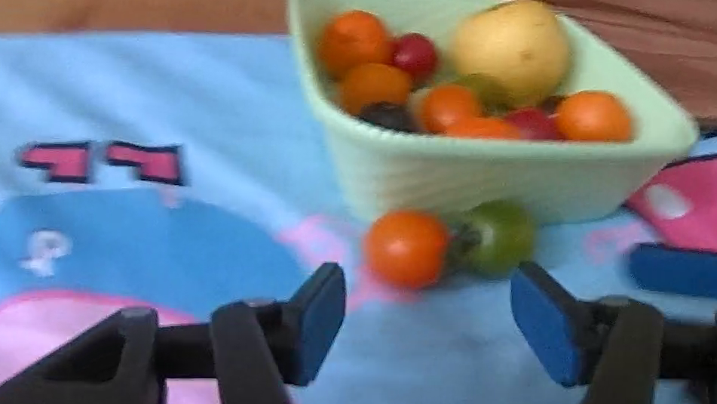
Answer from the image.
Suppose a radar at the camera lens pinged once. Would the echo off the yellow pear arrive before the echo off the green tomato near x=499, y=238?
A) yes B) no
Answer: B
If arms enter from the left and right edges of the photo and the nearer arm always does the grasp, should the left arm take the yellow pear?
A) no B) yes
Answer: A
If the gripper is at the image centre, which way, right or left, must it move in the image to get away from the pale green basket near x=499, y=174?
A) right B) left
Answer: B
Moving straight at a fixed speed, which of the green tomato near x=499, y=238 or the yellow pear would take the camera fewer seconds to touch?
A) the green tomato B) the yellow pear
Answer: A
